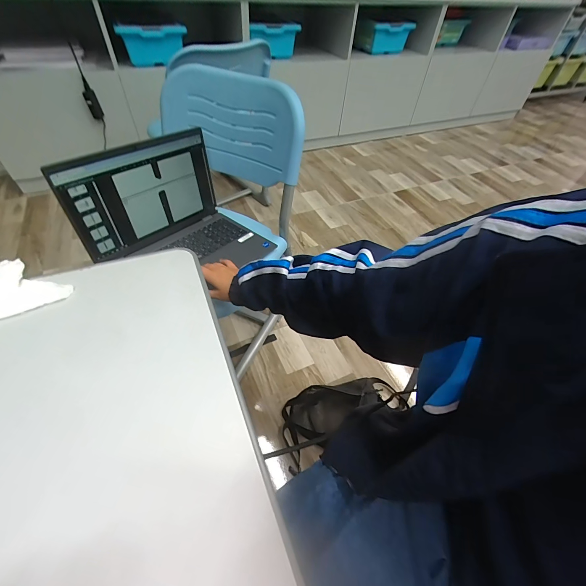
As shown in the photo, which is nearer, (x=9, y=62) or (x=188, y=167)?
(x=188, y=167)

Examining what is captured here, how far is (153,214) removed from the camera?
2.380ft

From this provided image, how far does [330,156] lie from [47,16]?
4.587ft

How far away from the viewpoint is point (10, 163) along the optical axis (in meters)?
1.33

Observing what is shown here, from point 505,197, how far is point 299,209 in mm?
1304

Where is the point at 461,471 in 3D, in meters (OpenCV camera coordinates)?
(0.119, 0.126, 0.209)

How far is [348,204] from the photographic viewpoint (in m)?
1.55

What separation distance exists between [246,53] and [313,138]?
940 mm

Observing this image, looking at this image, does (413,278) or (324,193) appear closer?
(413,278)

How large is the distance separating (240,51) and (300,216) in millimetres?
675

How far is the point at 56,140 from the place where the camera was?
1309mm

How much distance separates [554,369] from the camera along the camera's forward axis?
156 millimetres

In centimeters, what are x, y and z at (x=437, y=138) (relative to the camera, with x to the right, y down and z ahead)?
(111.9, -119.7, 229.9)

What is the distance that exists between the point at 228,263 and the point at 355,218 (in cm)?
99.3

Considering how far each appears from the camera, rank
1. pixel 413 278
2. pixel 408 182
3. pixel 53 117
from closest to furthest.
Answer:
pixel 413 278 → pixel 53 117 → pixel 408 182

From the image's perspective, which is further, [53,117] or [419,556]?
[53,117]

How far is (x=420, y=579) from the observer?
0.29 meters

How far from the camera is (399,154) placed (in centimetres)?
199.4

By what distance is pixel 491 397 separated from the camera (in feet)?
0.60

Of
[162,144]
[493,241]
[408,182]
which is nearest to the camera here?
[493,241]

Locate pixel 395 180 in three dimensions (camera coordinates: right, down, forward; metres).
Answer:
(0.604, -0.658, 1.743)

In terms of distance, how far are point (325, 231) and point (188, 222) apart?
72.9 centimetres

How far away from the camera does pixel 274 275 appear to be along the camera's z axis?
1.619 feet
